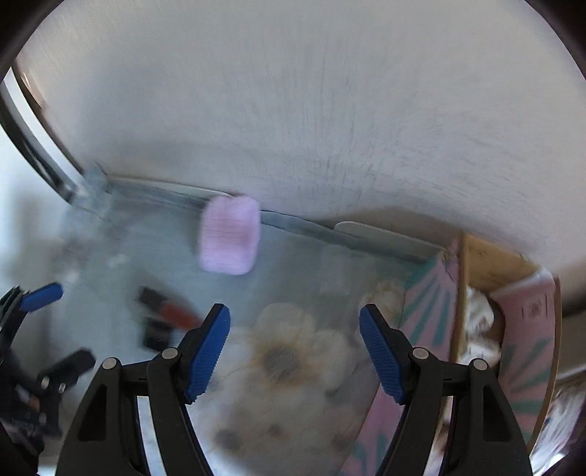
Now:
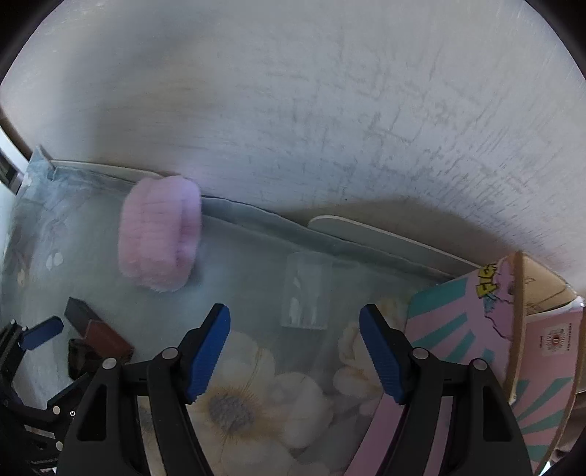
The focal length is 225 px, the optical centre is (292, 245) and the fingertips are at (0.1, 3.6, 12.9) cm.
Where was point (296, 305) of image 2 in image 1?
[327, 282]
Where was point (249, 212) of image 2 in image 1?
[293, 221]
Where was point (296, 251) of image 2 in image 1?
[325, 247]
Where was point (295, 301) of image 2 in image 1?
[326, 280]
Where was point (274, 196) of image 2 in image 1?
[311, 209]
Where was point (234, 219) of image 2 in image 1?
[283, 226]
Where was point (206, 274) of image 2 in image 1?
[264, 263]
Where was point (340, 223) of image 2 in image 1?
[355, 226]
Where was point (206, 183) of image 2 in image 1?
[263, 200]
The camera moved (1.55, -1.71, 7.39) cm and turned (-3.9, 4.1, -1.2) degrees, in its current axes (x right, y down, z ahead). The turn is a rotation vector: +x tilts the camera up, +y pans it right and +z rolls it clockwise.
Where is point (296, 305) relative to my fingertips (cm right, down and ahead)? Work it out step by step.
In image 1: (327, 282)
Lens distortion: small
With the camera's turn undone = (327, 282) rotated by (3.9, -4.1, 1.2) degrees = (310, 267)
Disparity in y = 267 - 305 = -38 px
Pixels from centre = 267 - 245 = 22 px
Depth = (focal length * move down - pixels from centre * move ahead) / disparity = (225 * (-1.71) - 22 * 7.39) / (-38) = (-384.75 - 162.58) / (-38) = -547.33 / (-38) = 14.4 cm
Right of the camera = (x - centre x) * depth / focal length = (296 - 292) * 14.4 / 225 = 0.3 cm
Down from the camera = (y - centre y) * depth / focal length = (305 - 245) * 14.4 / 225 = 3.8 cm
From the fingertips = (right, down, depth) - fingertips = (0.3, 3.8, 14.4) - (0.1, 3.6, 12.9) = (0.2, 0.2, 1.5) cm
If I closed now, would that point be between the fingertips? maybe
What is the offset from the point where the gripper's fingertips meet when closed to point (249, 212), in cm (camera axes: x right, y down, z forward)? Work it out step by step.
In image 1: (293, 221)
Lens distortion: small
With the camera's turn undone = (293, 221) rotated by (3.9, -4.1, 1.2) degrees = (277, 205)
Disparity in x = 277 - 249 = 28 px
Pixels from centre = 277 - 292 = -15 px
Depth = (focal length * move right - pixels from centre * move ahead) / disparity = (225 * 1.55 - (-15) * 7.39) / 28 = (348.75 - (-110.85)) / 28 = 459.6 / 28 = 16.4 cm
Right of the camera = (x - centre x) * depth / focal length = (249 - 292) * 16.4 / 225 = -3.1 cm
Down from the camera = (y - centre y) * depth / focal length = (212 - 245) * 16.4 / 225 = -2.4 cm
From the fingertips = (right, down, depth) - fingertips = (-3.1, -2.4, 16.4) - (0.1, 3.6, 12.9) = (-3.2, -6.0, 3.5) cm
If I closed now, would that point be between the fingertips? no
